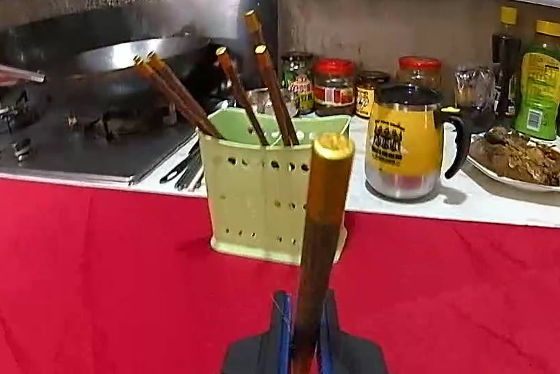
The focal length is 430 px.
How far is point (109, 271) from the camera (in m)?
0.413
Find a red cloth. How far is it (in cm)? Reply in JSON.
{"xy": [71, 302], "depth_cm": 36.9}
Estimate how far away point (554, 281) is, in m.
0.381
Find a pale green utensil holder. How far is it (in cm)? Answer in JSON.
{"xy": [255, 187], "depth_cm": 39.7}
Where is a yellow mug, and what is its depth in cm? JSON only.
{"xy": [408, 118], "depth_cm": 48.8}
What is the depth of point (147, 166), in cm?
63.3
